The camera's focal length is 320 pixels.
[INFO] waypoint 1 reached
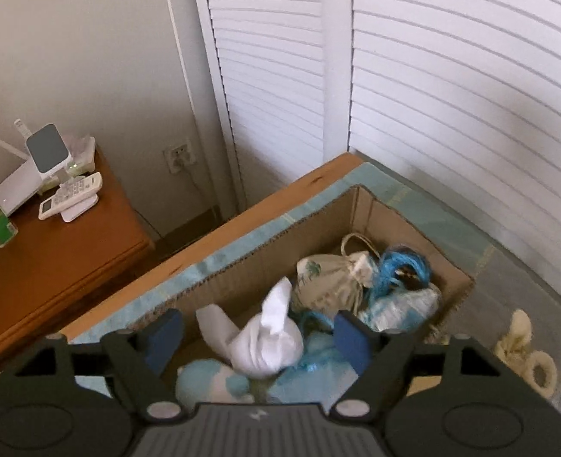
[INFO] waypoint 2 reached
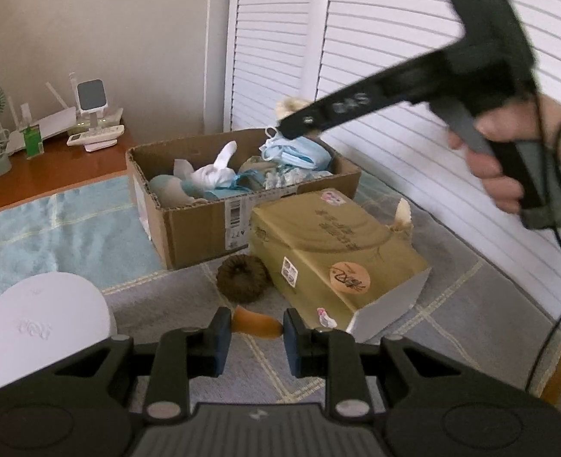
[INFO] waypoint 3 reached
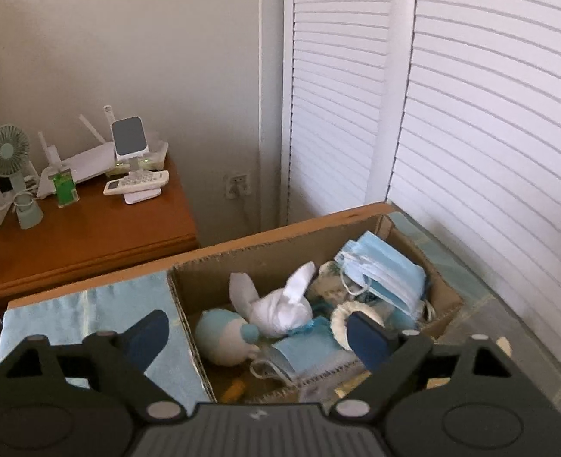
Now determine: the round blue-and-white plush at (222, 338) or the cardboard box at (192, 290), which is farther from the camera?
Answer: The cardboard box.
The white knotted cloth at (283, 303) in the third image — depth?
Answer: Approximately 26.2 centimeters.
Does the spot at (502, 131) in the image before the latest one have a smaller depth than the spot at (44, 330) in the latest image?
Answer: Yes.
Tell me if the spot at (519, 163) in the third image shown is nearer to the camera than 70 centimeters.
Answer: Yes.
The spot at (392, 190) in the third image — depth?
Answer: Approximately 50.5 centimeters.
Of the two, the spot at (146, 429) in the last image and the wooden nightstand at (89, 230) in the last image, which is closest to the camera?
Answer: The spot at (146, 429) in the last image.
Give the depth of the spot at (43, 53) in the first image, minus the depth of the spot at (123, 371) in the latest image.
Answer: 39.4 centimeters.
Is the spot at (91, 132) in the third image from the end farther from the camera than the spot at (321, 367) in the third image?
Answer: Yes.
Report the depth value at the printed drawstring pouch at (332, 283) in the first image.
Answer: Approximately 24.9 centimeters.
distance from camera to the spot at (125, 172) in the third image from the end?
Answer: Approximately 77.4 centimeters.
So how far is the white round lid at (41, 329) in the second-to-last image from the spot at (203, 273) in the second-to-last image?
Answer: Approximately 16.2 centimeters.
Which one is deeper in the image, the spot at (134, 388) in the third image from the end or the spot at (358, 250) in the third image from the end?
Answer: The spot at (358, 250) in the third image from the end.
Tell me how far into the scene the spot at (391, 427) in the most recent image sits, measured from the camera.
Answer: Approximately 5.2 centimeters.
